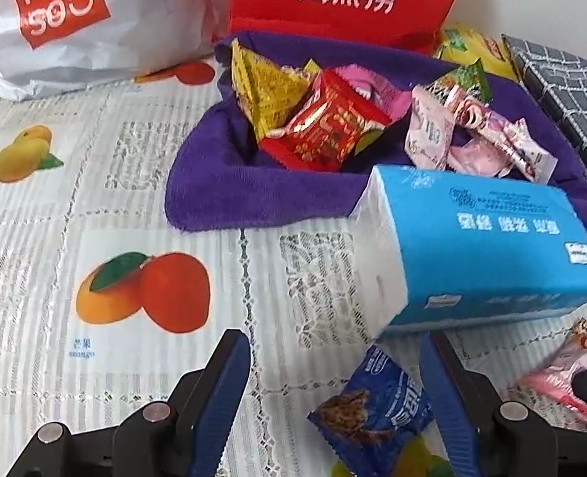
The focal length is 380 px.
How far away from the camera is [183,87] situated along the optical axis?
0.328 metres

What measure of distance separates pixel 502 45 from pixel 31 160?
57.2 centimetres

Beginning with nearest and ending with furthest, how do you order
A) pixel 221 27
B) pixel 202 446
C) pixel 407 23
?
pixel 202 446 → pixel 407 23 → pixel 221 27

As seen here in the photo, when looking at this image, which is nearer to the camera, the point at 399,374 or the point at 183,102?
the point at 399,374

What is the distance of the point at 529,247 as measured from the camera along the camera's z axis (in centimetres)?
18.5

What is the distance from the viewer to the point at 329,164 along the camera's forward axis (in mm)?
238

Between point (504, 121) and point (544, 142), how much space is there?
98 millimetres

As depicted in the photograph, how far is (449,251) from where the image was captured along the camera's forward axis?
0.578 ft

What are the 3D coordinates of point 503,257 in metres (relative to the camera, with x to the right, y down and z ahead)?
(0.110, 0.010, 0.179)

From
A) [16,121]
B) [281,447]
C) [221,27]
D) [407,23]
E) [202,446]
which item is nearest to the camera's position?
[202,446]

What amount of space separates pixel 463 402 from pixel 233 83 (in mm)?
234

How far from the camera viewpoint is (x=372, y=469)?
152 millimetres

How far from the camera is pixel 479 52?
15.42 inches

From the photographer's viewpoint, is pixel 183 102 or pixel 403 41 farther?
pixel 403 41

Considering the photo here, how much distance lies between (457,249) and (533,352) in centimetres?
11.1

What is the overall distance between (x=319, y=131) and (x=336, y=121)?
0.012 metres

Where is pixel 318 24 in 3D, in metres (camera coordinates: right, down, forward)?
(0.020, -0.217, 0.342)

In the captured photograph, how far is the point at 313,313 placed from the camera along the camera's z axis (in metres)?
0.213

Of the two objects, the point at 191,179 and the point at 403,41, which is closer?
the point at 191,179

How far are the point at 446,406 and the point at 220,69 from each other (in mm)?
366

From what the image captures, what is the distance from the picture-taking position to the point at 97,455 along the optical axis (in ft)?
0.219

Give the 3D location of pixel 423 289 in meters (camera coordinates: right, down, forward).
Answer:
(0.059, 0.024, 0.165)

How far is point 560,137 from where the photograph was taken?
12.27 inches
